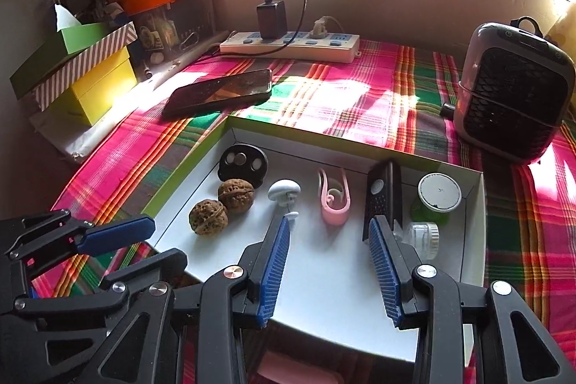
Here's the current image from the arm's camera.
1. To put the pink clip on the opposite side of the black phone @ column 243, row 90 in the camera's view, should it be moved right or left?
Left
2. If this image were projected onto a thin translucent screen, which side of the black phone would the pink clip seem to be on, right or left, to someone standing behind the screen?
Left
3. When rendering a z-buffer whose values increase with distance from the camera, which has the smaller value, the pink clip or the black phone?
The pink clip
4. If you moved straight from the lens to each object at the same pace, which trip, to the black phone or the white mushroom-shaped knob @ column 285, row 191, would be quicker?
The white mushroom-shaped knob
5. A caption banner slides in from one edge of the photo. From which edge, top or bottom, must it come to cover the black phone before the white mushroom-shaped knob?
Top
